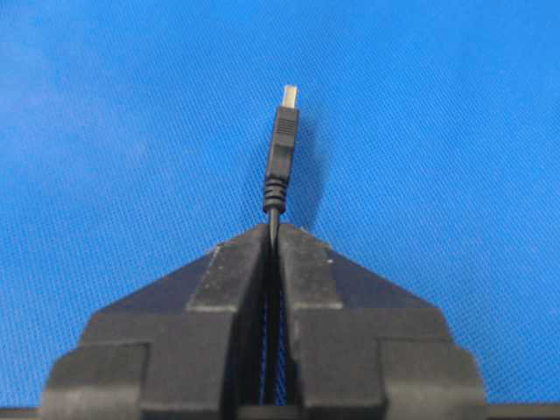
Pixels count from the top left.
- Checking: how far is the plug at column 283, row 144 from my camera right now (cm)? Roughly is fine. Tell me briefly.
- Maybe 16 cm.
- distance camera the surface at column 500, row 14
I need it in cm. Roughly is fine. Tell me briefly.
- Approximately 23 cm.
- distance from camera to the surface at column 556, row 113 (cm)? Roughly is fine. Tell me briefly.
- 20 cm from the camera.
